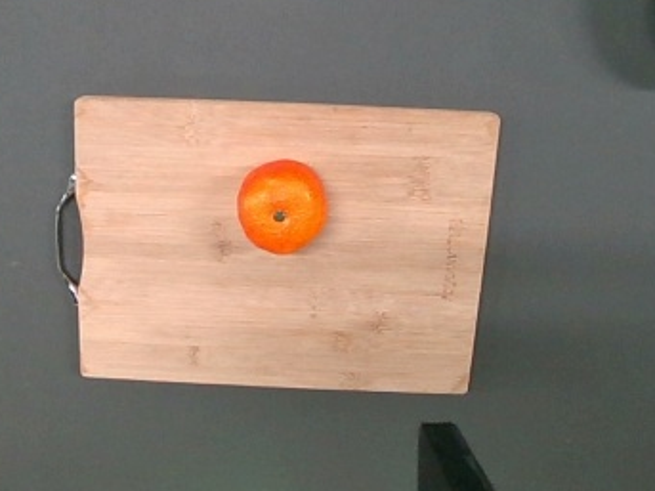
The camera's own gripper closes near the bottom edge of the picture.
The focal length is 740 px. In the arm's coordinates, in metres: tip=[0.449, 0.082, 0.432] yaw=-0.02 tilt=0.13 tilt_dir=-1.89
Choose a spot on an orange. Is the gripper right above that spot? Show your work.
Orange: at (281, 195)
Where the gripper would land: (260, 156)
Gap right in the picture ≈ 0.016 m
Gap up in the picture ≈ -0.020 m
Picture right, in the arm's axes = (cos(yaw), sin(yaw)) = (cos(-0.02), sin(-0.02)) = (1.000, -0.020)
Picture up, in the arm's axes = (-sin(yaw), cos(yaw)) = (0.020, 1.000)
Move = gap right * picture right + gap up * picture up = 0.016 * (1.000, -0.020) + (-0.020) * (0.020, 1.000) = (0.016, -0.020) m
Goal = tip + move = (0.449, 0.082) + (0.016, -0.020) = (0.465, 0.062) m
Distance to move = sqrt(0.016^2 + (-0.020)^2) = 0.026 m
Lined up (within 0.02 m)? 0.026 >= 0.02, so no
